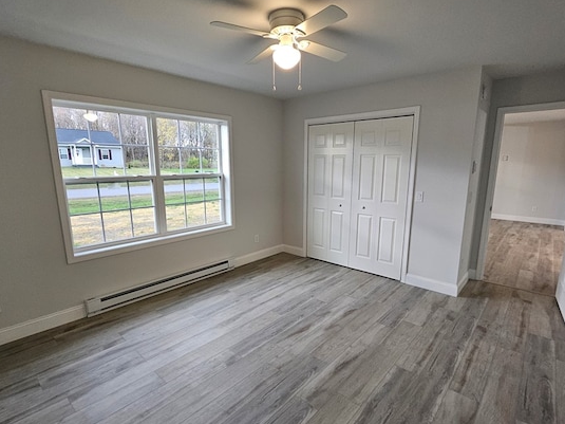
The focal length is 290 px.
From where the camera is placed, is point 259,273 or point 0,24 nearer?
point 0,24

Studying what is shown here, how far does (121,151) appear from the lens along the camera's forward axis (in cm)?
312

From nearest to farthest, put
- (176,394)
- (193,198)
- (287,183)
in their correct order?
(176,394), (193,198), (287,183)

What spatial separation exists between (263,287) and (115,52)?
2810 millimetres

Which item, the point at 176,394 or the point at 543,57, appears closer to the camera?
the point at 176,394

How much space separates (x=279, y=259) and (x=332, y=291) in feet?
4.51

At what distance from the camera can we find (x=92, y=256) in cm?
287

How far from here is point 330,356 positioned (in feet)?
7.41

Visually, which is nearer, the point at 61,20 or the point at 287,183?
the point at 61,20

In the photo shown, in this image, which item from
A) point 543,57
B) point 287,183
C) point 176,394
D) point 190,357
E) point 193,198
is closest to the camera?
point 176,394

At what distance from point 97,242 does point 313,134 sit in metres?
3.11

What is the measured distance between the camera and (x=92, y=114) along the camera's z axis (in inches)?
114

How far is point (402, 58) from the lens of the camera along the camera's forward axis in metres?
2.76

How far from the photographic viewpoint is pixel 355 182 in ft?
13.1

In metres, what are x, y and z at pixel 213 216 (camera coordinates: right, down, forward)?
(-0.96, 0.07, 4.08)

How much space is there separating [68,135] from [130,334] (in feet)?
6.32

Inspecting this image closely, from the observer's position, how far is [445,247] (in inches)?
130

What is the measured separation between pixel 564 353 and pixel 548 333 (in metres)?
0.30

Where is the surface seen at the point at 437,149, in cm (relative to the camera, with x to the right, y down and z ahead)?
(174, -69, 326)

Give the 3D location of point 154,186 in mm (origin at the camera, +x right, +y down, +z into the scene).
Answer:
(-1473, -283, 3374)

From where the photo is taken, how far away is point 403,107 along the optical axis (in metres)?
3.44

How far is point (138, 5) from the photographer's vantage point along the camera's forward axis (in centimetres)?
190

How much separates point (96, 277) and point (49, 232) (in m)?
0.61
